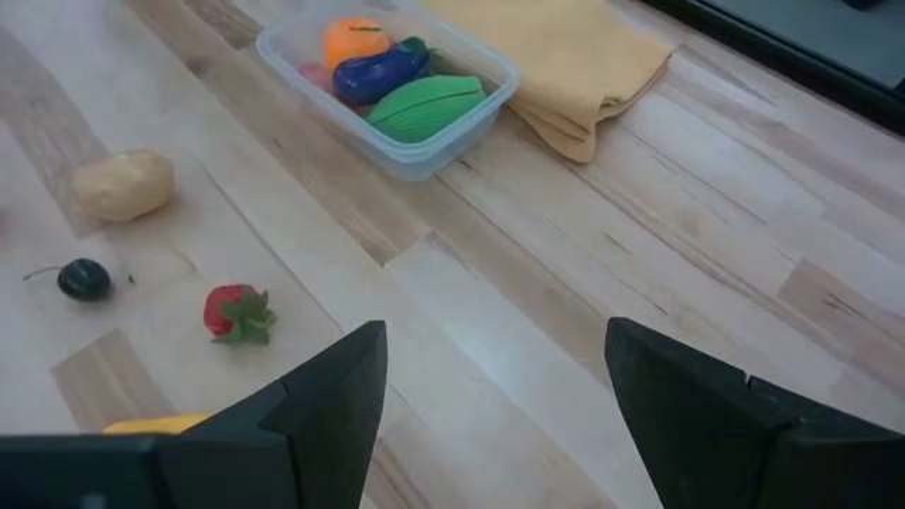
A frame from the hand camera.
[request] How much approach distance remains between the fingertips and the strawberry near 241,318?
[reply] Looks like 12.6 cm.
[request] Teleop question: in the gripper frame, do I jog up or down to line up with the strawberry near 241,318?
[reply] You'd move down.
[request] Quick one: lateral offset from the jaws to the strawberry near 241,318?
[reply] Close to 12.7 cm left.
